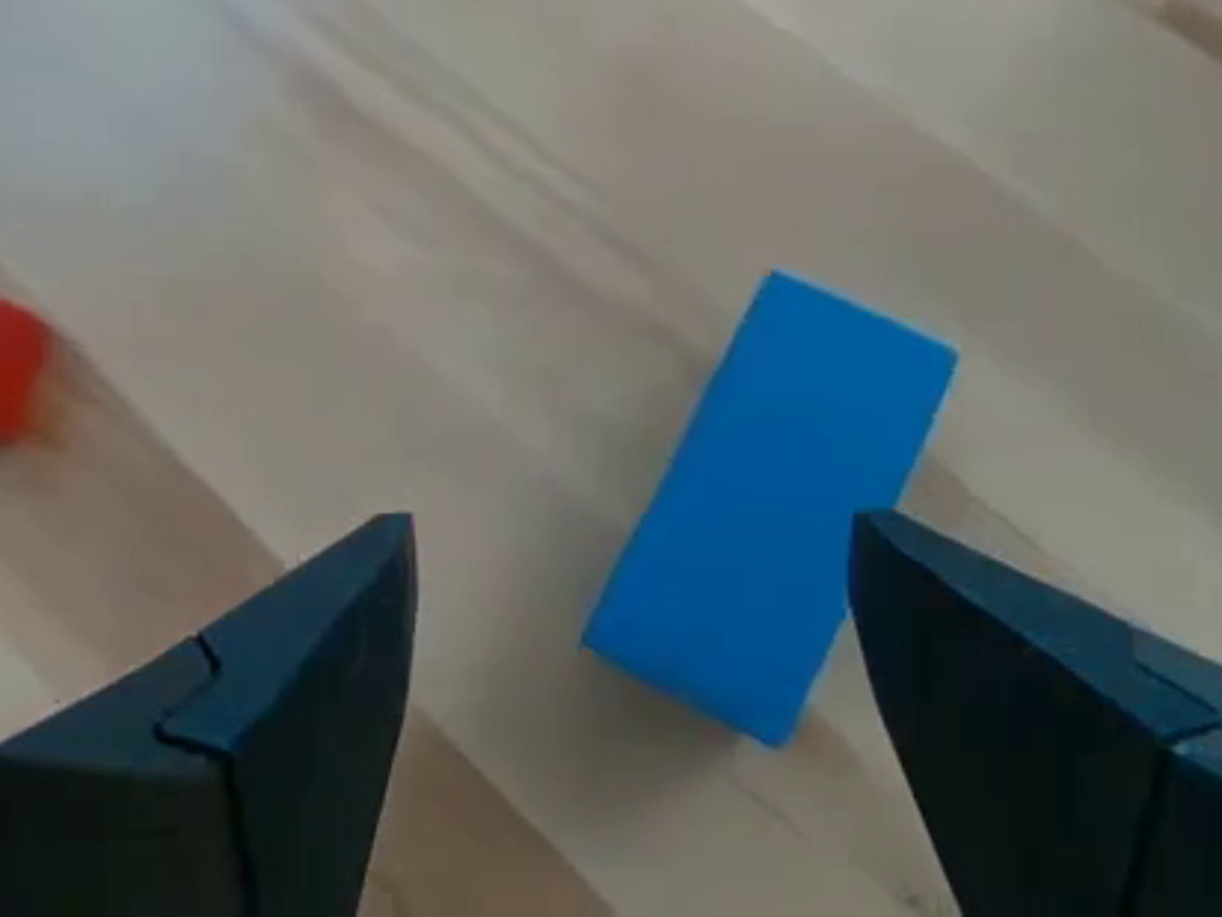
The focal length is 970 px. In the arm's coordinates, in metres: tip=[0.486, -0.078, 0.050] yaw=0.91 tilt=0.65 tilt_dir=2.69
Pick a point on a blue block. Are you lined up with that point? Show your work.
Blue block: pixel (772, 503)
Where the gripper would land if it went straight down: (658, 568)
Gap right in the picture ≈ 0.016 m
Gap up in the picture ≈ 0.009 m
Picture right, in the arm's axes = (cos(yaw), sin(yaw)) = (cos(0.91), sin(0.91)) = (0.614, 0.790)
Picture up, in the arm's axes = (-sin(yaw), cos(yaw)) = (-0.790, 0.614)
Move = gap right × picture right + gap up × picture up = 0.016 × (0.614, 0.790) + 0.009 × (-0.790, 0.614) = (0.003, 0.018) m
Target = tip + move = (0.486, -0.078) + (0.003, 0.018) = (0.489, -0.060) m
Distance to move = √(0.003² + 0.018²) = 0.018 m
Lined up (within 0.02 m)? 0.018 < 0.02, so yes
